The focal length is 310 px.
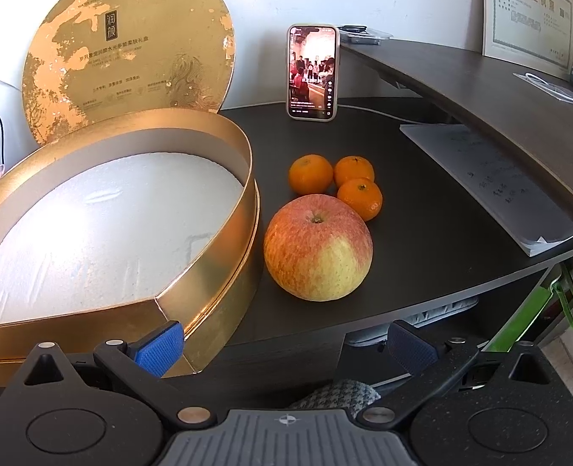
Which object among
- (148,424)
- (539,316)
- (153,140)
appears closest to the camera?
(148,424)

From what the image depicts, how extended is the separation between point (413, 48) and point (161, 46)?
1.307 ft

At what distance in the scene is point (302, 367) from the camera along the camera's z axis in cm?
29.0

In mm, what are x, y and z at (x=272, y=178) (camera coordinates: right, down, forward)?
(-17, -64, 372)

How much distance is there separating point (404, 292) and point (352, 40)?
0.393 meters

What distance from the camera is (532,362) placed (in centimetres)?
6.4

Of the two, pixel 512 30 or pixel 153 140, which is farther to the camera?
pixel 512 30

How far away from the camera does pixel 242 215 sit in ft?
0.686

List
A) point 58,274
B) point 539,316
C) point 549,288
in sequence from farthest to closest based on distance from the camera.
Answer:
point 539,316, point 549,288, point 58,274

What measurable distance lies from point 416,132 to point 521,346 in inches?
18.02

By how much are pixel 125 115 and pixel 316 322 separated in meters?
0.364

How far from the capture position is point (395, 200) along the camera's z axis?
338 millimetres

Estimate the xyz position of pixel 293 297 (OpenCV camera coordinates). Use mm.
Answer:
(5, 51, 249)

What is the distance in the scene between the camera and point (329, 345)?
280 mm

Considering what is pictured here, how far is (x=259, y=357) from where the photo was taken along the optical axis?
10.15 inches

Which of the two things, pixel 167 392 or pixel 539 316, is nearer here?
pixel 167 392

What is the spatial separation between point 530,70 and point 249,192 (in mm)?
725

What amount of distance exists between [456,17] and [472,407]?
744 millimetres

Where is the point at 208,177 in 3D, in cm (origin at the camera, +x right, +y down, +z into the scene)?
(-8.9, -6.4, 35.0)

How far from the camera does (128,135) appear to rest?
1.265 ft

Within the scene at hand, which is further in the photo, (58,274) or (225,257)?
(58,274)

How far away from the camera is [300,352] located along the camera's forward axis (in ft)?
0.894

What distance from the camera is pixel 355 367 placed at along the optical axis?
0.460m
